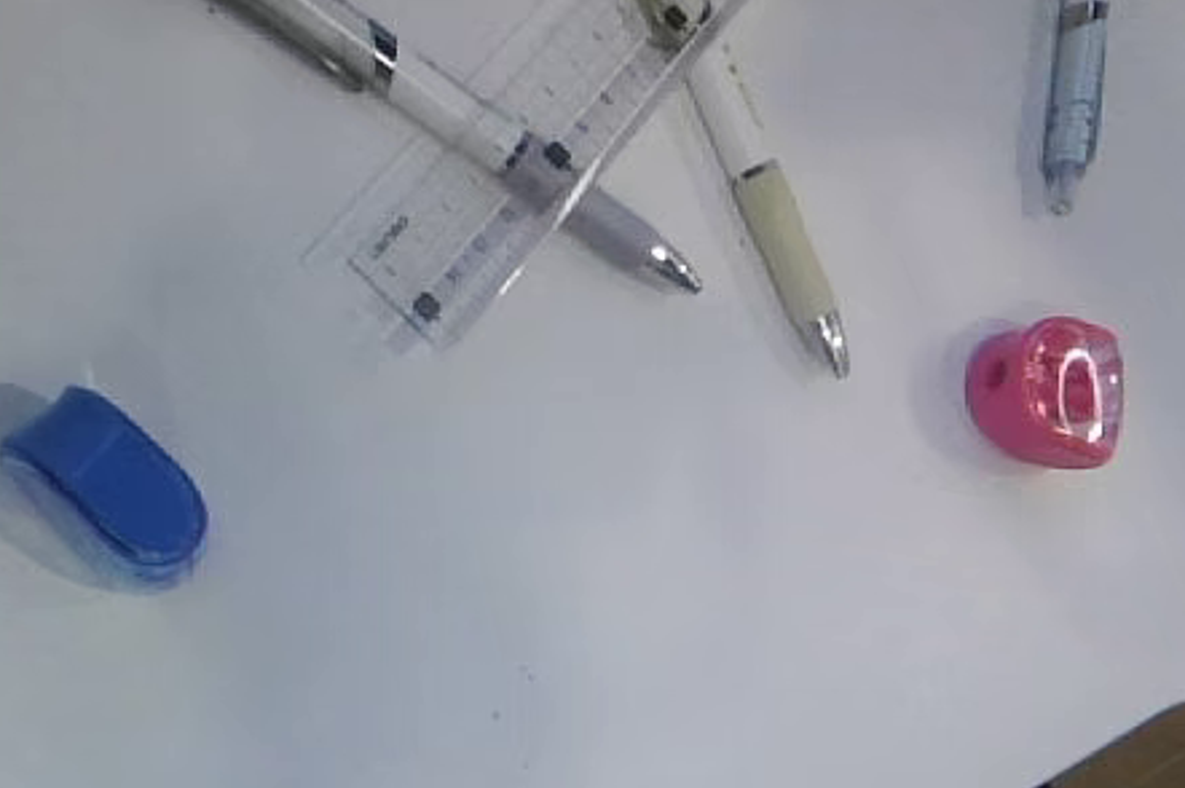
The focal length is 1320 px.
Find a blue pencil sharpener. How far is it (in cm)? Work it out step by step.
Pixel: (105, 481)
Endpoints: (41, 413), (184, 573)
Size in pixels = sqrt((184 - 41)**2 + (573 - 413)**2) = 215 px
Physical size ~ 3.8 cm
Distance from the camera = focal length * physical size / size in pixels = 1320 * 3.8 / 215 = 23.3 cm
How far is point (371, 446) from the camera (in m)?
0.283
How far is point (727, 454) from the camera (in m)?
0.319
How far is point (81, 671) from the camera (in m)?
0.255
